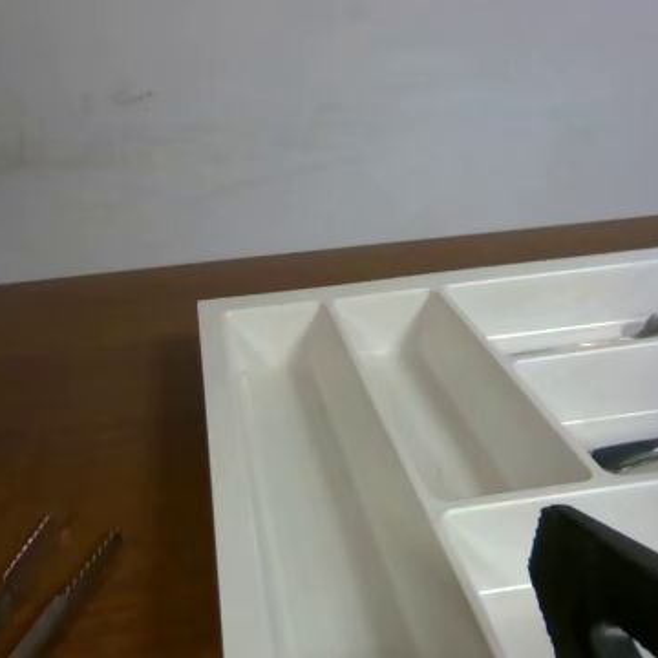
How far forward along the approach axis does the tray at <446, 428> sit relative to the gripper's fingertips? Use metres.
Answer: roughly 0.237 metres
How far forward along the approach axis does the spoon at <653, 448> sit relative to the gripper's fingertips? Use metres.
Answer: roughly 0.205 metres
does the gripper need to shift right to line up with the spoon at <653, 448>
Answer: yes
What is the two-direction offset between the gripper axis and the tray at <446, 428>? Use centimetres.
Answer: right: 11.9 centimetres, then down: 14.6 centimetres
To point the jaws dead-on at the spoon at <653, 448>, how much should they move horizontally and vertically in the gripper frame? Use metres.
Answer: right: 0.230 metres, then down: 0.138 metres
